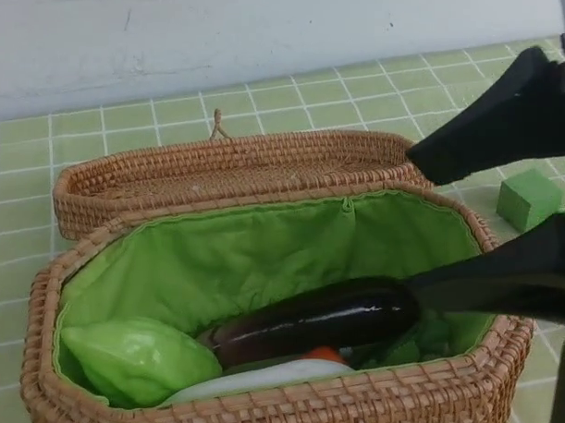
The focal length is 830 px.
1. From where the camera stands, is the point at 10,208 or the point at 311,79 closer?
The point at 10,208
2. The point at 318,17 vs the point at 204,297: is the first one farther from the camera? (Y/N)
Y
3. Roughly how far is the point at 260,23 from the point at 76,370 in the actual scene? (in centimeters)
45.0 cm
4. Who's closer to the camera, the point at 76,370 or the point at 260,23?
The point at 76,370
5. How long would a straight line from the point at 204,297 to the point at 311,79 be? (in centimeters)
37.2 cm
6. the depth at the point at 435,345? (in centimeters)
49.7 cm
